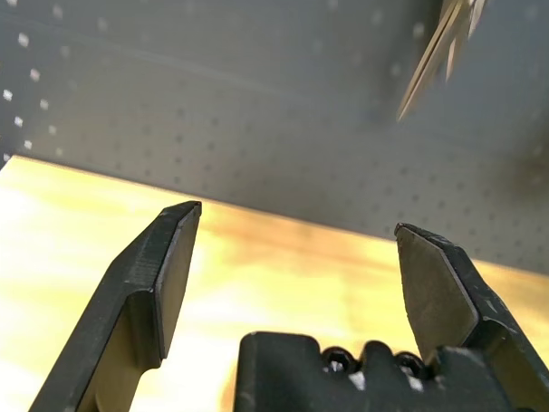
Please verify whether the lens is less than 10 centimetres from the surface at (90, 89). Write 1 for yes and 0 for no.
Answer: 0
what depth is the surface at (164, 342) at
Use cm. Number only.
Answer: 8.7
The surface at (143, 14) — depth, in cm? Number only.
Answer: 18.5
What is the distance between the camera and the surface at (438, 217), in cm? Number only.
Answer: 30.1
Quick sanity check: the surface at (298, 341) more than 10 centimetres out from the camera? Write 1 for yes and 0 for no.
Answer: 0
